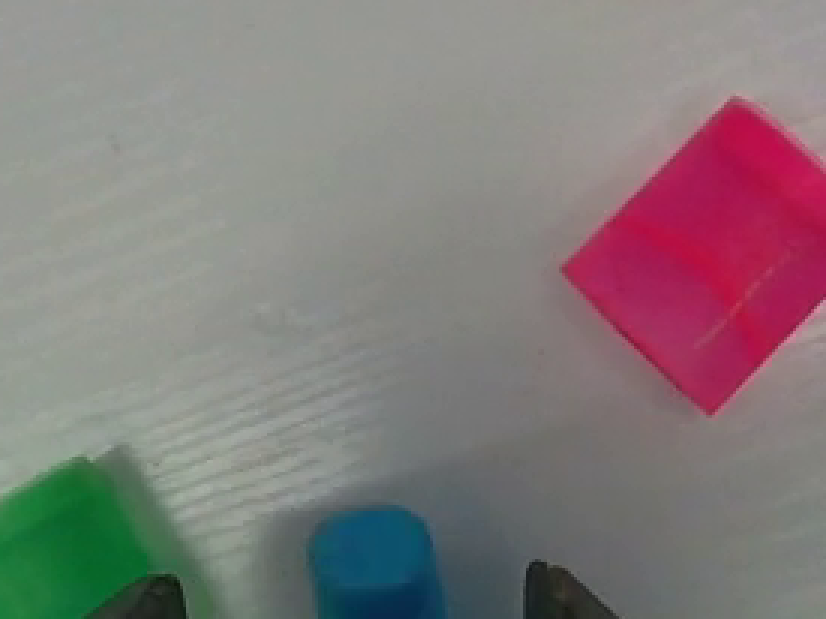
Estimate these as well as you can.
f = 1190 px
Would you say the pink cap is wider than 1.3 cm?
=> yes
